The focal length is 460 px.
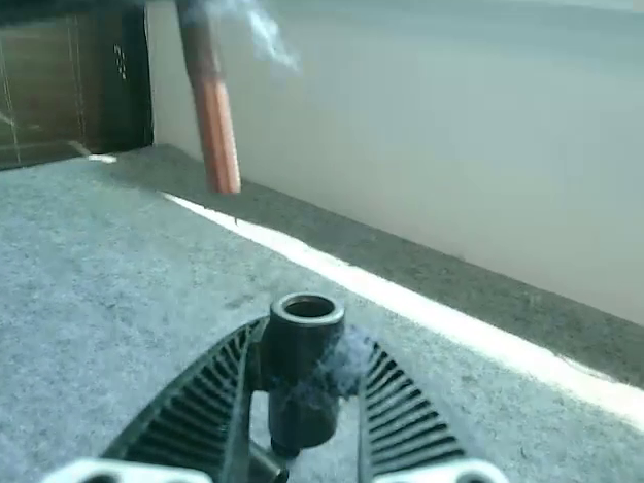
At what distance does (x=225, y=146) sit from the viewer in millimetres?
124

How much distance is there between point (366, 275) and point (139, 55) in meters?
0.524

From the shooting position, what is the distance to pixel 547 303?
0.434 meters

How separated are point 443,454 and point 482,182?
41.8 cm

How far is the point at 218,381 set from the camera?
0.099 metres

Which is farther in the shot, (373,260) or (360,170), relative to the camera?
(360,170)

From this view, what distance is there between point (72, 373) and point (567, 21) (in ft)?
1.484

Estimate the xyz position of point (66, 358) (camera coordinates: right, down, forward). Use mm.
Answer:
(-170, 78, 314)

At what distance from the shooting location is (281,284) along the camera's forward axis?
0.420 meters

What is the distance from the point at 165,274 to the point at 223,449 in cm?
35.8

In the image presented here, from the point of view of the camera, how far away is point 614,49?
1.189ft

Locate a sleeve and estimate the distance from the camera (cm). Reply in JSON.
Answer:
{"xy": [301, 355], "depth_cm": 10.7}

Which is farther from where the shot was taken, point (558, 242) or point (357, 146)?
point (357, 146)

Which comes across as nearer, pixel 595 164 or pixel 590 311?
pixel 595 164

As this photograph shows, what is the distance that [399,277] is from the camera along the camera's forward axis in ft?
1.484

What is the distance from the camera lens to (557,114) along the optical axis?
1.325 feet

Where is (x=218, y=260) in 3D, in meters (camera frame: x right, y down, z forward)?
(-0.100, 0.018, 0.451)

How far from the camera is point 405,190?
51.9cm
